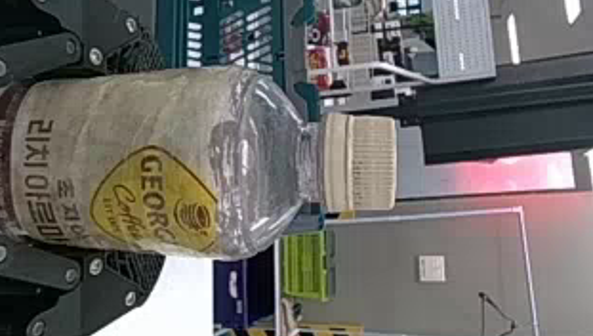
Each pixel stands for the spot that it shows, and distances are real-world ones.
Find the distance between pixel (x=531, y=319) and pixel (x=506, y=50). Roughly is fine. Reply in plain English. Just about 17 ft.
Pick the nearer of pixel (x=506, y=50) and pixel (x=565, y=325). Reply in plain English. Pixel (x=565, y=325) is closer.
How far does pixel (x=361, y=325) lie from the point of view of this shot? Roughly is fine. Reply in plain English. It's about 7 ft away.
Let me know the depth of pixel (x=531, y=319). Roughly is fine. Reply in plain English. Around 6 ft.
Determine whether pixel (x=454, y=300) is positioned at a distance of less than 5 ft from the camera. Yes or no? no
Less than 3 ft between the lens and pixel (x=464, y=170)? Yes or no? no
Along the viewing direction, how far away is pixel (x=353, y=268)? Roughly is fine. Reply in plain English. About 7 ft from the camera.
